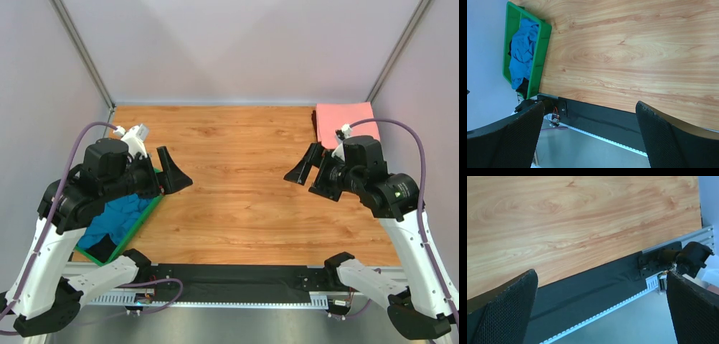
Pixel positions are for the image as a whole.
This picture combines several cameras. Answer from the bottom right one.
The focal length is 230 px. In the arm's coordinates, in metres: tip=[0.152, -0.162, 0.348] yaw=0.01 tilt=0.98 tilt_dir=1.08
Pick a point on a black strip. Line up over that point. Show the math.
Black strip: pixel (588, 295)
Going straight down, the gripper lands at: (496, 247)
Offset right in the picture ≈ 0.204 m
Offset up in the picture ≈ -0.122 m
Picture right, in the arm's axes = (cos(yaw), sin(yaw)) = (cos(0.01), sin(0.01)) = (1.000, 0.010)
Picture up, in the arm's axes = (-sin(yaw), cos(yaw)) = (-0.010, 1.000)
Move = offset right × picture right + offset up × picture up = 0.204 × (1.000, 0.010) + (-0.122) × (-0.010, 1.000) = (0.205, -0.120) m
Goal = tip + move = (0.152, -0.162) + (0.205, -0.120) = (0.357, -0.282) m
Distance to move = √(0.205² + (-0.120)²) = 0.238 m
Lined up before moving (within 0.02 m)? 0.238 ≥ 0.02, so no
